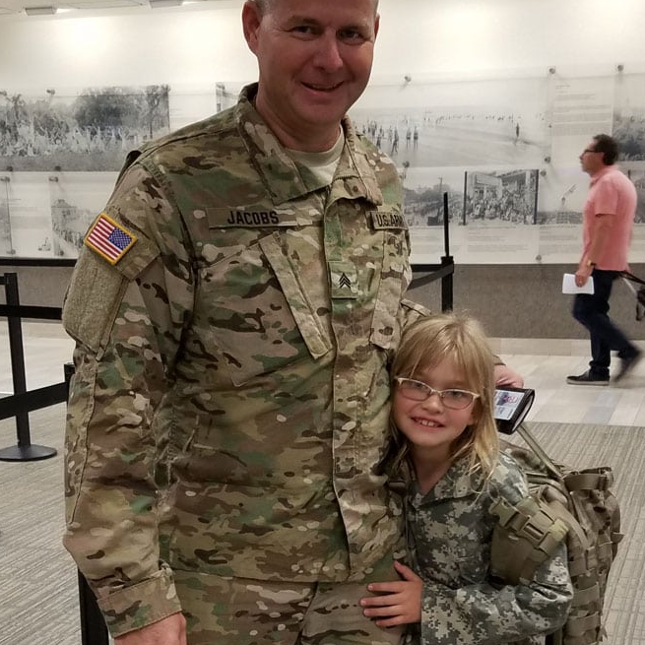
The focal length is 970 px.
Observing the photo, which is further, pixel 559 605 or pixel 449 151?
pixel 449 151

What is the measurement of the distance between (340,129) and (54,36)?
10.1 m

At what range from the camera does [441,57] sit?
9.66m

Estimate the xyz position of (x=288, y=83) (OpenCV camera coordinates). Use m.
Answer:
(-0.06, -0.38, 1.57)

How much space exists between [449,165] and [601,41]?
1801 mm

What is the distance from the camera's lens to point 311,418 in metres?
1.65

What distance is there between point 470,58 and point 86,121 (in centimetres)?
433

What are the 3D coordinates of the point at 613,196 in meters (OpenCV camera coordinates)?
(2.35, -1.01, 7.84)

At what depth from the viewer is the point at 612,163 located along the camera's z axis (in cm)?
797

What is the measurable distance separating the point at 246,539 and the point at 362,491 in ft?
0.74

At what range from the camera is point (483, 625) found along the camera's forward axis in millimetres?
1755

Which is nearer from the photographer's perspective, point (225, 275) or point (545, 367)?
point (225, 275)

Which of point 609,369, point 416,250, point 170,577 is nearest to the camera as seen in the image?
point 170,577

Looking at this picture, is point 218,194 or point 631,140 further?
point 631,140

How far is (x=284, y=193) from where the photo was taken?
1642mm

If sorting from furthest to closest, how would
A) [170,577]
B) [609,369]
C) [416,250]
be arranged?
[416,250], [609,369], [170,577]

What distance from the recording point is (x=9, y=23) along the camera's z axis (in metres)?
11.1

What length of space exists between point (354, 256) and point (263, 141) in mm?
259

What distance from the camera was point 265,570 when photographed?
1647mm

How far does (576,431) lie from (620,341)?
6.32 feet

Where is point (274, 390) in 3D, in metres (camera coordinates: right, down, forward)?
(-0.08, 0.11, 1.63)

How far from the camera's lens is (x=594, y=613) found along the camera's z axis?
189 cm

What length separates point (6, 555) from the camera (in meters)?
4.38
